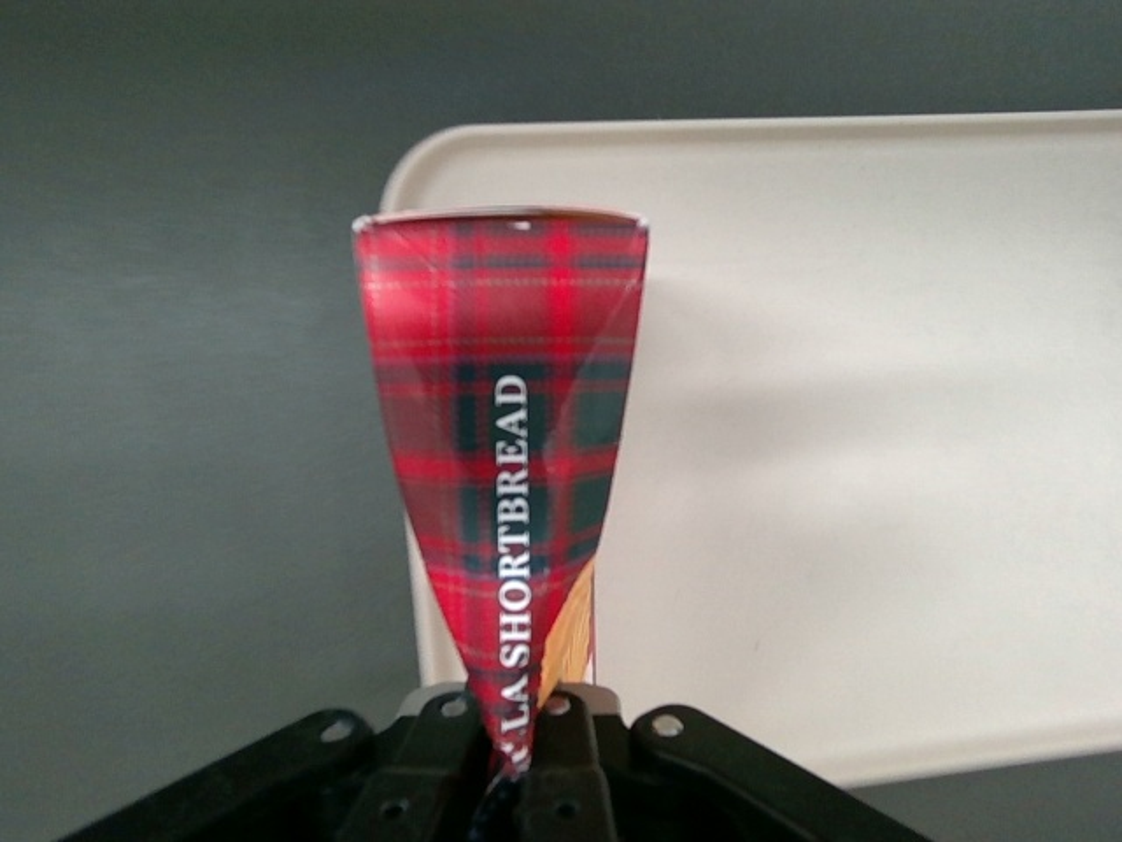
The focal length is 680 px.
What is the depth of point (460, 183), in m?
0.240
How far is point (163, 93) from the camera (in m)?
0.227
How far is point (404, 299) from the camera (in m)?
0.093
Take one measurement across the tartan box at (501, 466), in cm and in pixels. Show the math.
Physical span ≈ 8.7 cm
Endpoints: (501, 213), (501, 777)
Apparent span = 777 - 213 = 564 px
